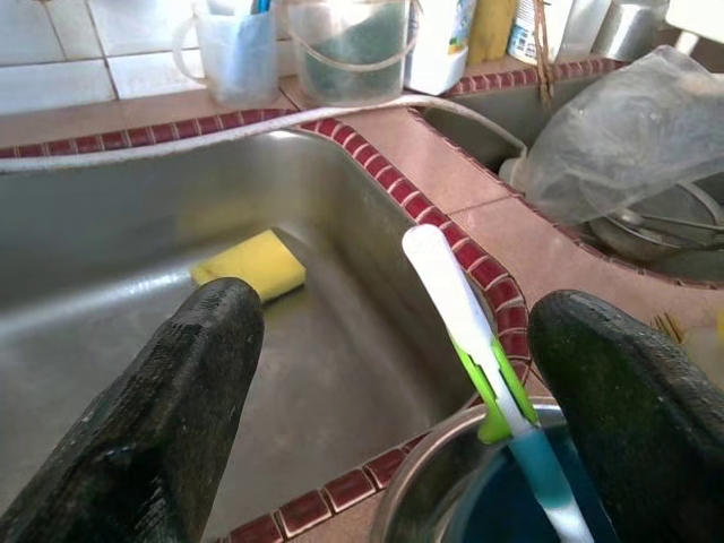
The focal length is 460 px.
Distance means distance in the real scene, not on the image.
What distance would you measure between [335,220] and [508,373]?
0.352 m

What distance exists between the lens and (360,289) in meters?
0.425

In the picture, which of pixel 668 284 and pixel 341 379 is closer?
pixel 668 284

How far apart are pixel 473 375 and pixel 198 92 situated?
429 millimetres

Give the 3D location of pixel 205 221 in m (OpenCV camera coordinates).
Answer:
(-0.153, -0.046, 0.435)

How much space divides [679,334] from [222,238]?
15.18 inches

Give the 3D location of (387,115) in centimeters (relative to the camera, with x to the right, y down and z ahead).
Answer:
(2.1, -14.3, 42.4)

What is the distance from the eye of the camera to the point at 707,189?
1.872 feet

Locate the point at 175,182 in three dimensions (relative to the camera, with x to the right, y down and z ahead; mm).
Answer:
(-164, -75, 394)

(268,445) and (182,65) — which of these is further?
(182,65)

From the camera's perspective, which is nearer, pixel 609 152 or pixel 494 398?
pixel 494 398

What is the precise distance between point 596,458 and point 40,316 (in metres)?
0.457

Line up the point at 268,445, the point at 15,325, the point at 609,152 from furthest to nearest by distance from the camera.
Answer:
the point at 609,152, the point at 15,325, the point at 268,445

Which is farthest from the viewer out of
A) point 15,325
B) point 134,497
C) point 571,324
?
point 15,325

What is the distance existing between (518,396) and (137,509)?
0.223 ft

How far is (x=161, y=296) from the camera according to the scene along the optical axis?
440 mm

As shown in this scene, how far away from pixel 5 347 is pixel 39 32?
0.260 meters

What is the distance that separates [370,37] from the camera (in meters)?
0.378

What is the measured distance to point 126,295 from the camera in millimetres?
429

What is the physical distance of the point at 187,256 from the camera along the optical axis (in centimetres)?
44.8

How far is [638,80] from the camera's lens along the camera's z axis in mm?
533

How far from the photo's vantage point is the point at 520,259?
0.949ft

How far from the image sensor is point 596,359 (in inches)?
3.09
